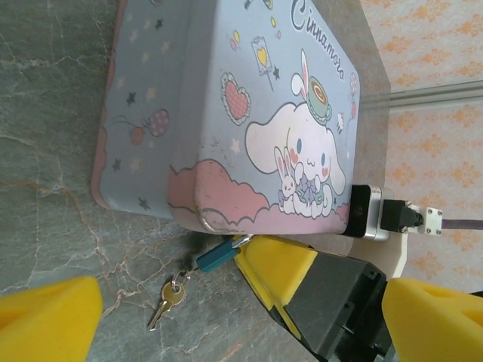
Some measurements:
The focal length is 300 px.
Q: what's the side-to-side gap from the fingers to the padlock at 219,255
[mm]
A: left: 14
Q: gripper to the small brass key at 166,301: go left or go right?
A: left
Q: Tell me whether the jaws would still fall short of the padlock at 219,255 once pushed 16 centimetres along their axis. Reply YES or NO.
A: NO
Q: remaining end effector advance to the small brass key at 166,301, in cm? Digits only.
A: 6.2
